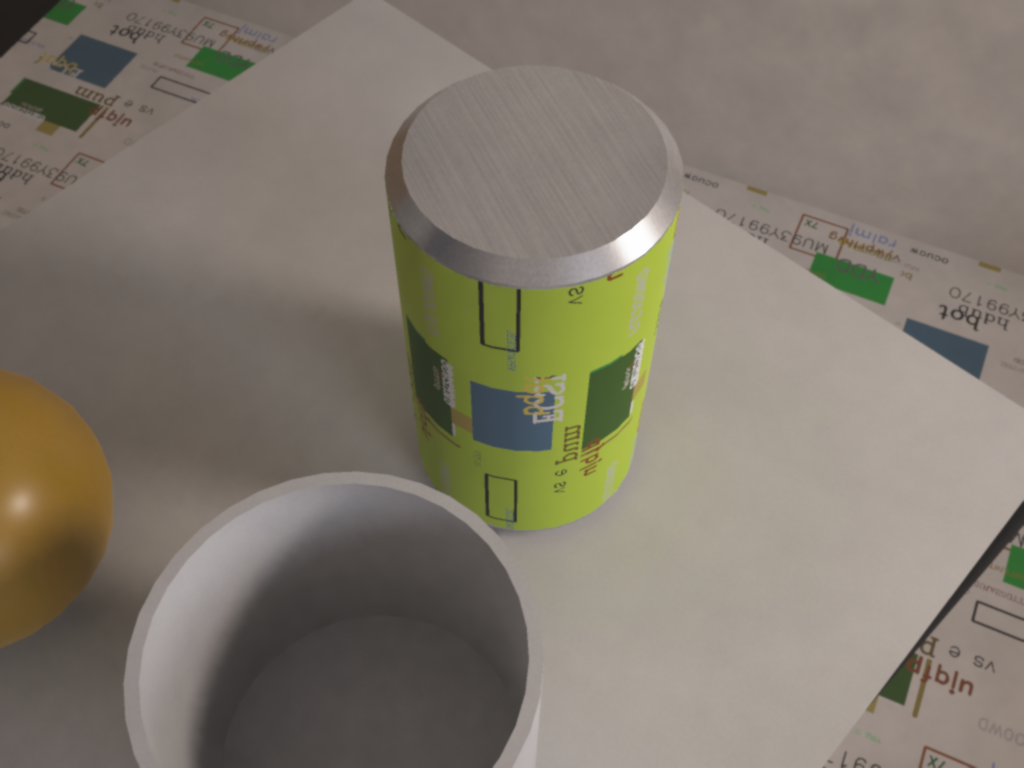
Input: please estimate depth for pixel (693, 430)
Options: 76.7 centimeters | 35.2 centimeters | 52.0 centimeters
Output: 35.2 centimeters
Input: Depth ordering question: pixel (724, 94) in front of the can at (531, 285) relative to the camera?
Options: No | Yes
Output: No
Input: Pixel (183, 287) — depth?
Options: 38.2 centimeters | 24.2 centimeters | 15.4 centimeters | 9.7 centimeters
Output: 38.2 centimeters
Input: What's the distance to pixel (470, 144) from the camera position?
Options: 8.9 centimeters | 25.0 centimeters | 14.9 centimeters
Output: 25.0 centimeters
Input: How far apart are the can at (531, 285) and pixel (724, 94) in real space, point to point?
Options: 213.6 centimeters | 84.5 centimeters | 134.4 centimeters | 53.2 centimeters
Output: 84.5 centimeters
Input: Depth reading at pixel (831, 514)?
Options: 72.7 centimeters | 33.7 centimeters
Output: 33.7 centimeters
